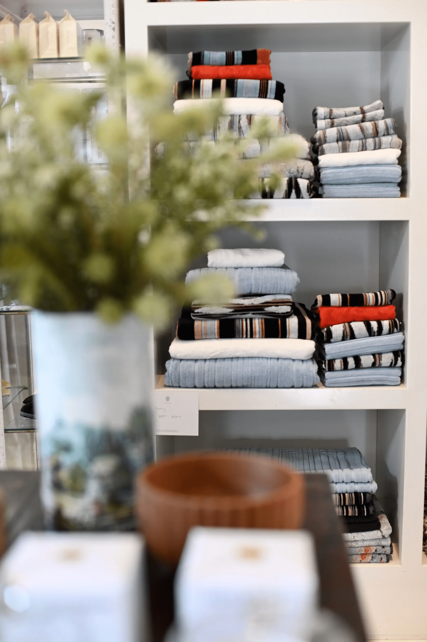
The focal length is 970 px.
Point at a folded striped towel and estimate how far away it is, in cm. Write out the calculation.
Position in the image: (230, 88)
Edges: (174, 88), (284, 90)
Size in pixels = √((284 − 174)² + (90 − 88)²) = 110 px
Actual size ≈ 24.1 cm
Distance = focal length × actual size / size in pixels = 970 × 24.1 / 110 = 212.5 cm
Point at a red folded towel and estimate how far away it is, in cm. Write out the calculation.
Position in the image: (231, 72)
Edges: (191, 72), (271, 72)
Size in pixels = 271 − 191 = 80 px
Actual size ≈ 17.6 cm
Distance = focal length × actual size / size in pixels = 970 × 17.6 / 80 = 213.4 cm
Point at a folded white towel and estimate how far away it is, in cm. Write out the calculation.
Position in the image: (242, 348)
Edges: (169, 349), (315, 347)
Size in pixels = √((315 − 169)² + (349 − 347)²) = 146 px
Actual size ≈ 32.5 cm
Distance = focal length × actual size / size in pixels = 970 × 32.5 / 146 = 215.9 cm
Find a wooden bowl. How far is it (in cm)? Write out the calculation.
Position in the image: (214, 497)
Edges: (135, 508), (304, 486)
Size in pixels = √((304 − 135)² + (508 − 486)²) = 170 px
Actual size ≈ 22.2 cm
Distance = focal length × actual size / size in pixels = 970 × 22.2 / 170 = 126.7 cm
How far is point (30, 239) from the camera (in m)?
1.25
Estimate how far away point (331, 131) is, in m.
2.18
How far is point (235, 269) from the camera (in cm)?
219.9
